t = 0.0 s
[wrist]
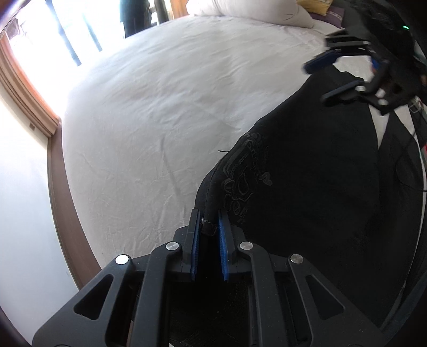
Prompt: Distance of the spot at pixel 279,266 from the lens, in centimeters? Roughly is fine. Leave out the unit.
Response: 7

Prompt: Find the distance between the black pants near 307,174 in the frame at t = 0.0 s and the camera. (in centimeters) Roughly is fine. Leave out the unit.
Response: 18

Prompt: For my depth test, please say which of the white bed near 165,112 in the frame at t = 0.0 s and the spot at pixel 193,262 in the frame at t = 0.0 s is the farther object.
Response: white bed near 165,112 in the frame at t = 0.0 s

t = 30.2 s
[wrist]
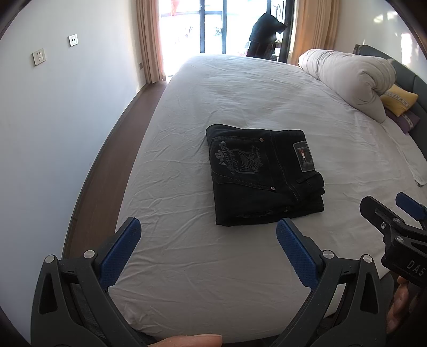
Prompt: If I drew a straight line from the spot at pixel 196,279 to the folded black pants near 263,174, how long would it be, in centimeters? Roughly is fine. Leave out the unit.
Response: 19

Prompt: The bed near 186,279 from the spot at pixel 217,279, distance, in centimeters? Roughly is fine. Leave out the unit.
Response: 4

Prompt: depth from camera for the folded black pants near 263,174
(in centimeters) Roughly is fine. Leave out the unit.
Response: 26

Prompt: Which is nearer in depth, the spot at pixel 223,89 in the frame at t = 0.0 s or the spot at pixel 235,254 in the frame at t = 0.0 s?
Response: spot at pixel 235,254 in the frame at t = 0.0 s

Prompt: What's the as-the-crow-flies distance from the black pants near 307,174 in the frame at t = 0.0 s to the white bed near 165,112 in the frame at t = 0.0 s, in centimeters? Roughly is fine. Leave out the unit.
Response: 25

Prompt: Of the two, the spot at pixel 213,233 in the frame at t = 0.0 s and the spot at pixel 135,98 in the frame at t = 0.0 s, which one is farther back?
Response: spot at pixel 135,98 in the frame at t = 0.0 s

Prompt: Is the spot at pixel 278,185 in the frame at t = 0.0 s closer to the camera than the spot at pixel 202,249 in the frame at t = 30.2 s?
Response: yes

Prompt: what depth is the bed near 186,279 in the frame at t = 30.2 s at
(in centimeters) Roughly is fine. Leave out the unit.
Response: 19

